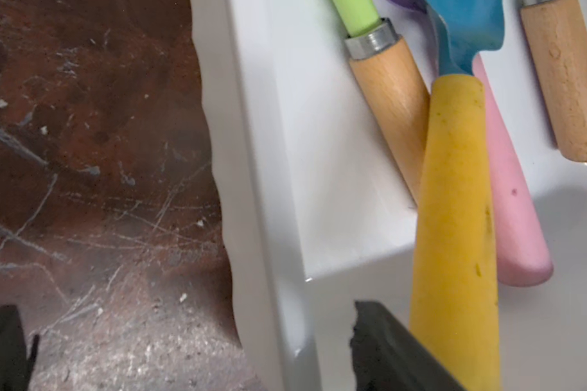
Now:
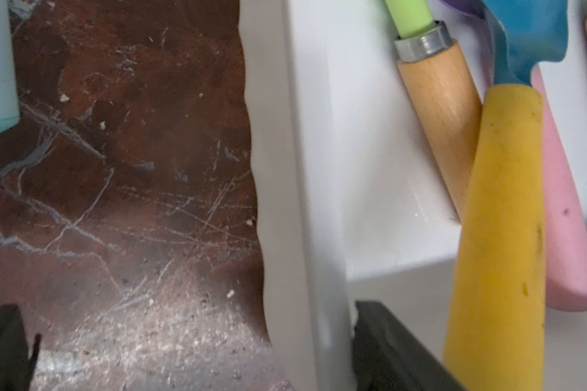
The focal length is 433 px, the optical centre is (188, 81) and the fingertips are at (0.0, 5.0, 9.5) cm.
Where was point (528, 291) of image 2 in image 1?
[481, 271]
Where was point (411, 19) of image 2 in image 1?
[358, 18]
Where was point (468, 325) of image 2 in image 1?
[428, 310]
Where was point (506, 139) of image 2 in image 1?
[453, 127]
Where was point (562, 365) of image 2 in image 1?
[516, 340]
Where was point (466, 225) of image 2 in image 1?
[421, 213]
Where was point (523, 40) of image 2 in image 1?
[463, 31]
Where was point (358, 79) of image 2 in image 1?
[312, 78]
